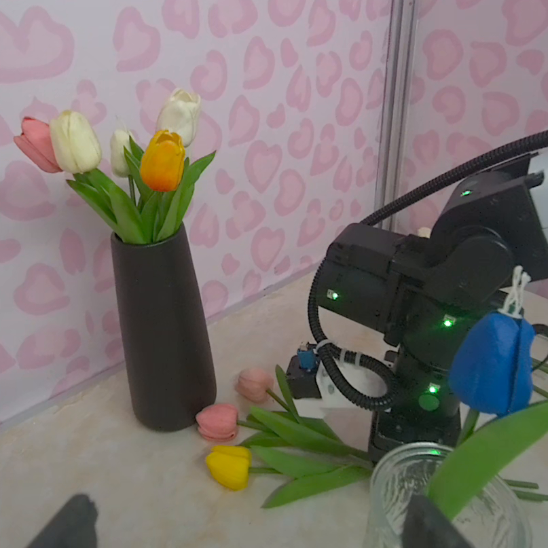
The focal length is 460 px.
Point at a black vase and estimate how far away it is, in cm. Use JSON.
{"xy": [159, 303], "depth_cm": 43.5}
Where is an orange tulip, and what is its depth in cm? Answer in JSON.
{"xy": [163, 156], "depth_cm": 32.9}
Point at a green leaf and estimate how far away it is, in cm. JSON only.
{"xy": [313, 485], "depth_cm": 43.4}
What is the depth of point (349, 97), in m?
0.761
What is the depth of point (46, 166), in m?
0.377
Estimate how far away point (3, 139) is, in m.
0.465
